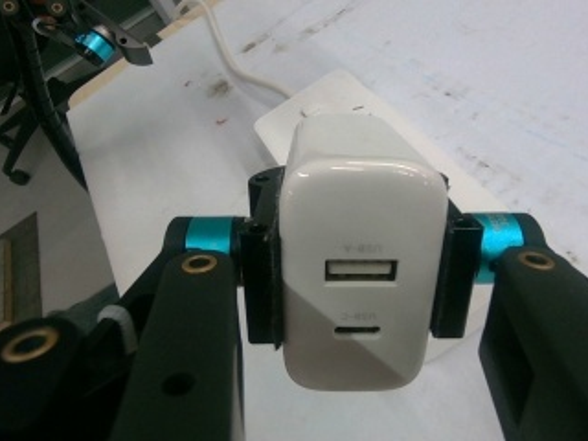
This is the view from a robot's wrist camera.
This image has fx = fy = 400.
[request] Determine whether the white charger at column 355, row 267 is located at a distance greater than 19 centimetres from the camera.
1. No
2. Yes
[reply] 1
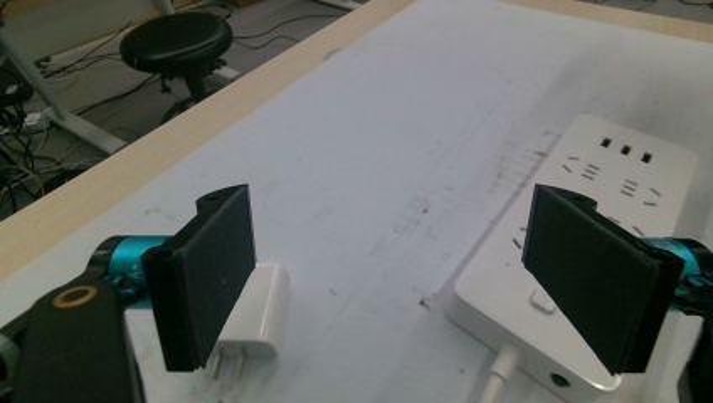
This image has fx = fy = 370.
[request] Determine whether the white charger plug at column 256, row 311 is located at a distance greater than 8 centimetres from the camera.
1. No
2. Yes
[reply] 2
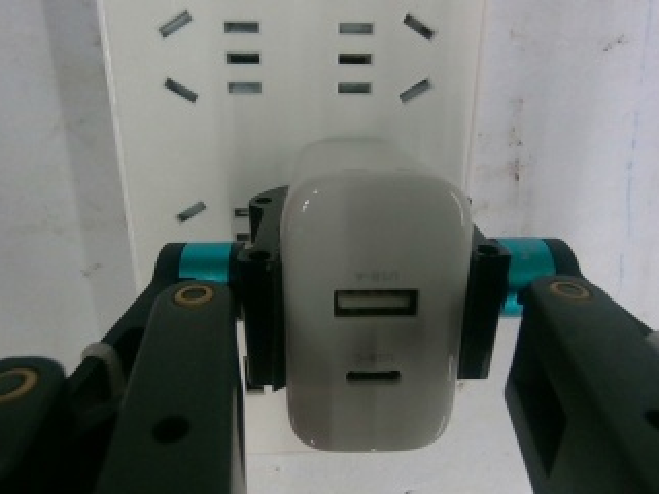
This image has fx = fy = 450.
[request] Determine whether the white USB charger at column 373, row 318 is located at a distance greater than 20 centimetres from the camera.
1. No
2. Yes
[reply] 1
